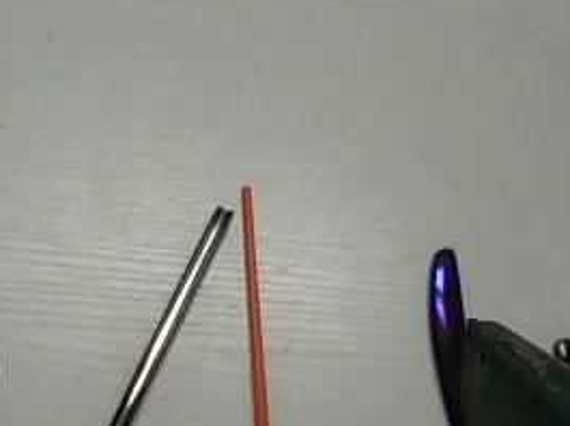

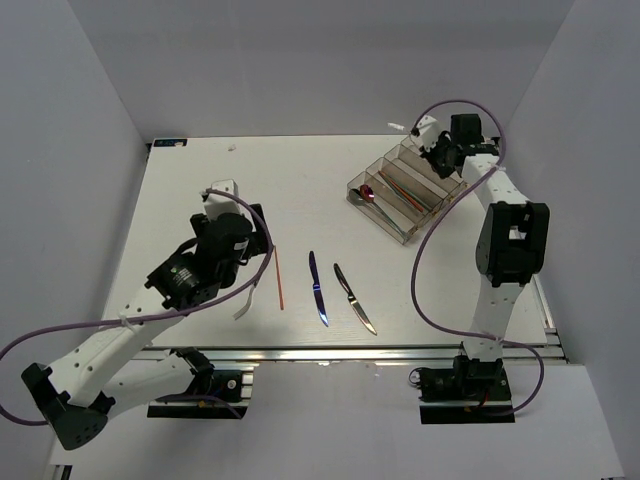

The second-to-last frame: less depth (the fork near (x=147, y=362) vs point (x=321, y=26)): The fork near (x=147, y=362)
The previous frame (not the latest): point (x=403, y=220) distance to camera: 42 centimetres
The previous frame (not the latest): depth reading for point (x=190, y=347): 39 centimetres
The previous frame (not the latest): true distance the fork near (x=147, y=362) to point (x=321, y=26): 19 centimetres
